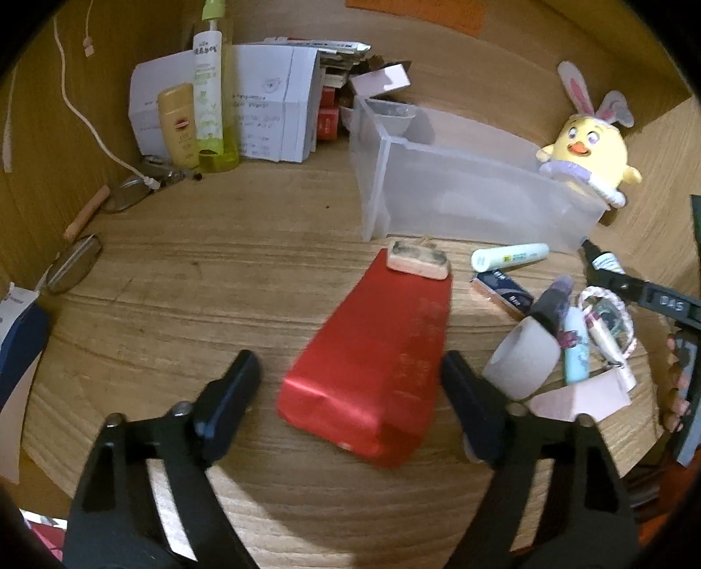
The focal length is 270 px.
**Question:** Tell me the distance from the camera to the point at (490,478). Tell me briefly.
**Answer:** Roughly 8.9cm from the viewpoint.

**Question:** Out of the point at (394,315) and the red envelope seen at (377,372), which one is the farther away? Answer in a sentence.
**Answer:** The point at (394,315) is the more distant one.

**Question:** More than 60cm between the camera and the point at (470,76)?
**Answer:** No

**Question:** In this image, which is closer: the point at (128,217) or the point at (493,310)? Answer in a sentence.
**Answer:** The point at (493,310) is nearer the lens.

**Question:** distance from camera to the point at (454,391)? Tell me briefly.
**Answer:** Close to 9.1cm.

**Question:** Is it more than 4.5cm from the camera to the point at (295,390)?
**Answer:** Yes

